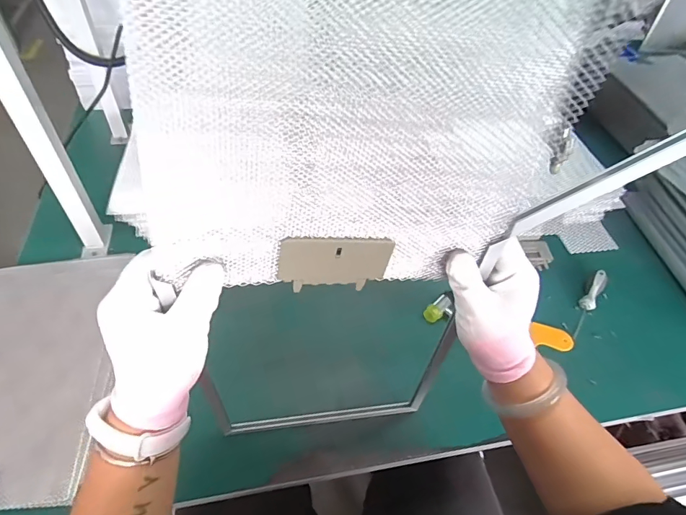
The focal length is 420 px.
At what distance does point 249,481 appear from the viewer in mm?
505

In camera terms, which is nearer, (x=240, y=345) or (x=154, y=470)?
(x=154, y=470)

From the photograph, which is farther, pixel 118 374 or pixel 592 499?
pixel 592 499

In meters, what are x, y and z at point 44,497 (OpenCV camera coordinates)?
(-0.321, 0.258, 0.436)

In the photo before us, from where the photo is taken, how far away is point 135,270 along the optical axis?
0.275 meters

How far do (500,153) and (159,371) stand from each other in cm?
38.5

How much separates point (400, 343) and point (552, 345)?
23.5cm

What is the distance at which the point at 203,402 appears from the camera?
528 millimetres

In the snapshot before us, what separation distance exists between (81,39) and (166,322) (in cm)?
37.3

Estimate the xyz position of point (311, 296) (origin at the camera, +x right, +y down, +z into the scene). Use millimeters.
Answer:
(-57, 69, 733)

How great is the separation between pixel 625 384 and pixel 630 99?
2.117 ft

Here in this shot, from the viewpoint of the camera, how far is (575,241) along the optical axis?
0.794 meters

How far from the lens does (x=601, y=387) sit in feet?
2.087

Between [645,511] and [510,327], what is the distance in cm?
19.6

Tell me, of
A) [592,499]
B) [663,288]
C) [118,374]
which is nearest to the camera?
[118,374]

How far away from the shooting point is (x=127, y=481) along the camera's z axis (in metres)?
0.297

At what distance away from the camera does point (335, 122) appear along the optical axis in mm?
502

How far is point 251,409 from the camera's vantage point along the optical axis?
2.288ft

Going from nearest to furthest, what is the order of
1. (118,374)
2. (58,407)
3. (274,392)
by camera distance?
1. (118,374)
2. (58,407)
3. (274,392)

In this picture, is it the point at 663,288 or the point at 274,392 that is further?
the point at 663,288

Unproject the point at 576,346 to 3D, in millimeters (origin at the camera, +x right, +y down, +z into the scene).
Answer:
(365, 140, 659)

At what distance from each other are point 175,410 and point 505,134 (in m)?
0.400

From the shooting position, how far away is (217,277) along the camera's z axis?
0.934 feet
